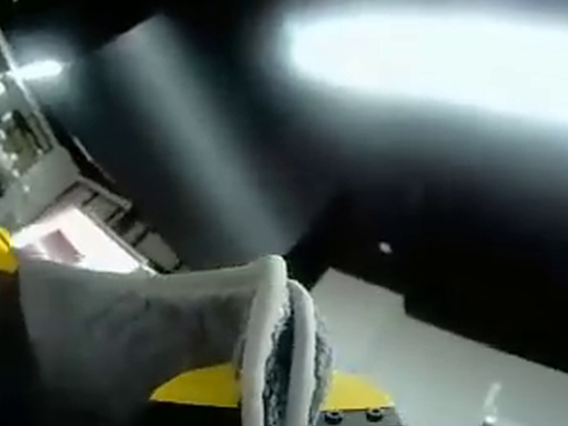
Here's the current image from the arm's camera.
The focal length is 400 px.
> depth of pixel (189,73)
about 0.80 m
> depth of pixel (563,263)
about 1.95 m
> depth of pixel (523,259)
about 2.15 m
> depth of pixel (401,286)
about 3.06 m
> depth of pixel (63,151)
about 4.95 m
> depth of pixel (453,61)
about 1.57 m
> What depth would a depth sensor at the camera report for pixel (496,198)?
about 2.05 m
